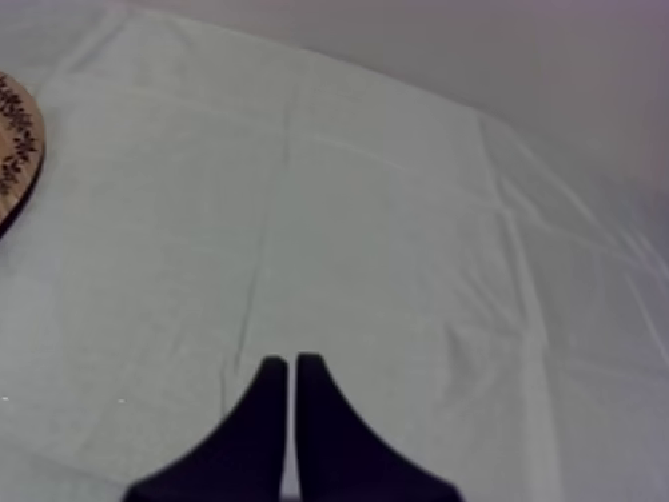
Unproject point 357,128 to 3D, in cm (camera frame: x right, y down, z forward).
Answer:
(2.3, -12.2, 50.8)

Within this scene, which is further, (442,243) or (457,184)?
(457,184)

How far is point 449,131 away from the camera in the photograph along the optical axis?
22.13 inches

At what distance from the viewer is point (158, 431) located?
24.8 centimetres

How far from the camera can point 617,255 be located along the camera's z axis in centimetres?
50.7

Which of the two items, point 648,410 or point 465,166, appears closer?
point 648,410

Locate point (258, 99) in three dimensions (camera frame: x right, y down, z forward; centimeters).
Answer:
(-7.4, -15.0, 49.4)

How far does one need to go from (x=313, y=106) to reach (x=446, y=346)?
11.36 inches

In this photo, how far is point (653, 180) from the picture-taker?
660 millimetres

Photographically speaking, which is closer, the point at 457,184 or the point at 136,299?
the point at 136,299

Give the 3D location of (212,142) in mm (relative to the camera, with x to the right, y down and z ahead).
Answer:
(-103, -93, 429)

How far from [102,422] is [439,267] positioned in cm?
26.9

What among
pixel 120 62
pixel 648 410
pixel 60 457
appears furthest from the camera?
pixel 120 62

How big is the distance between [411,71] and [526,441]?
457mm

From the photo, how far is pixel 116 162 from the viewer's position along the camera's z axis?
38.0cm

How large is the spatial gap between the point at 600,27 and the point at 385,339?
48.8 cm

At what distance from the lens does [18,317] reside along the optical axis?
10.45 inches

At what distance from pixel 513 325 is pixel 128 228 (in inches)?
11.48

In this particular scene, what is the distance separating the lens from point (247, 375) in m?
0.287

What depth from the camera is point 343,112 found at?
522 millimetres

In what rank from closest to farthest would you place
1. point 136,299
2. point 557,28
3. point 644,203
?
point 136,299 → point 557,28 → point 644,203

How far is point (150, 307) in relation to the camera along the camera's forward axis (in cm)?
30.0

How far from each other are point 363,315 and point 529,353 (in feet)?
0.433
